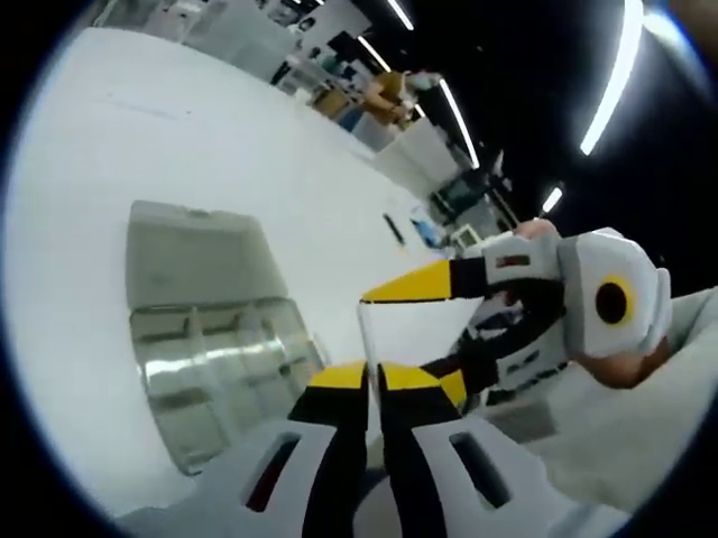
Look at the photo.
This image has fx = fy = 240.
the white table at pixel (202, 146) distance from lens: 0.291 m
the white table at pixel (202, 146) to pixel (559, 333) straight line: 0.501 m
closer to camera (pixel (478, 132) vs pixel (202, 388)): Pixel (202, 388)
